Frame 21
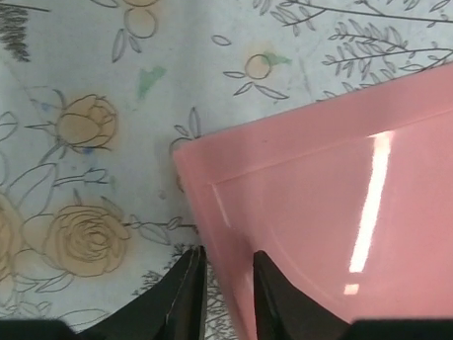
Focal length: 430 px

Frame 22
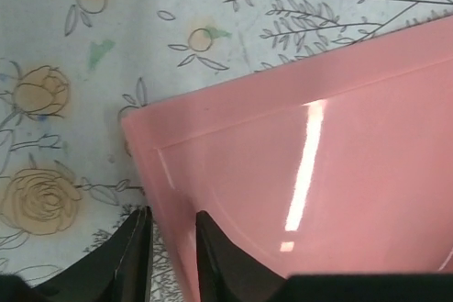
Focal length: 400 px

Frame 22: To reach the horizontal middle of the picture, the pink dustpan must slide left.
